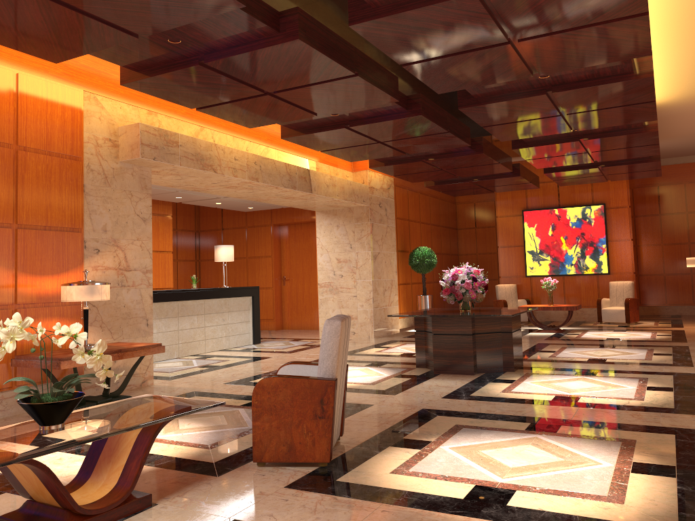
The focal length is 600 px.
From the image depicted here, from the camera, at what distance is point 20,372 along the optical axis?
5.95 m

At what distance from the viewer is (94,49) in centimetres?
521

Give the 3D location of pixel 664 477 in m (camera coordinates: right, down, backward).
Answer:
(1.86, 1.42, -3.54)

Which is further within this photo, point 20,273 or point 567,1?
point 20,273

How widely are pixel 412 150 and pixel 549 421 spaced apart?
223 inches

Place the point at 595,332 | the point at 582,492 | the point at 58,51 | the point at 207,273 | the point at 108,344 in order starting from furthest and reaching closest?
1. the point at 207,273
2. the point at 595,332
3. the point at 108,344
4. the point at 58,51
5. the point at 582,492

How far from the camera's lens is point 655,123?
354 inches

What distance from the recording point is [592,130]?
9.23 m

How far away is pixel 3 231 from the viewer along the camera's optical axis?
19.3ft

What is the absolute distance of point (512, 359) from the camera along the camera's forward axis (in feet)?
24.7

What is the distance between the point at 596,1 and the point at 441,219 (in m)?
13.0

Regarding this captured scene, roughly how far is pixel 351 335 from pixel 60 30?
29.3 ft

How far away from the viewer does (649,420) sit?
4866mm

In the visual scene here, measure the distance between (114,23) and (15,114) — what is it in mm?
2133

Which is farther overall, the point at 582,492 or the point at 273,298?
the point at 273,298

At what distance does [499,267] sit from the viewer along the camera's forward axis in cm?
1588

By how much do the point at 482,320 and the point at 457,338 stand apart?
1.33 ft

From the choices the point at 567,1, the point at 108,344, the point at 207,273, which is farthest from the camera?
the point at 207,273

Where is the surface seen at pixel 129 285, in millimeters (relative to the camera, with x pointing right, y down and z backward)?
(-2641, 599, -7279)

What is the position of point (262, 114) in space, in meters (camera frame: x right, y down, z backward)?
(-1.05, -1.50, -7.38)

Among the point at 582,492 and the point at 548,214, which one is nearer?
the point at 582,492

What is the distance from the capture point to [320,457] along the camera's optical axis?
3908 mm

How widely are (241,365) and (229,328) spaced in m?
2.52
